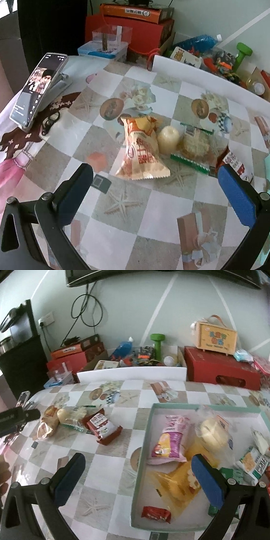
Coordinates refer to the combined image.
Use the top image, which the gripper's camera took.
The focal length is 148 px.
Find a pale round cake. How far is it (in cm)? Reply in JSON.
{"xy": [167, 139], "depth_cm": 20.6}
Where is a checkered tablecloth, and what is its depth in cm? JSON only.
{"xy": [155, 202], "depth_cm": 17.4}
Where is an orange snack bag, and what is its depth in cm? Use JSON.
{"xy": [142, 150], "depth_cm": 17.4}
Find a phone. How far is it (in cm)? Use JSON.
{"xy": [39, 89], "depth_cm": 20.9}
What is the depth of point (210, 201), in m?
0.186
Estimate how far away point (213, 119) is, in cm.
28.6
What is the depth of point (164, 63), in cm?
36.1
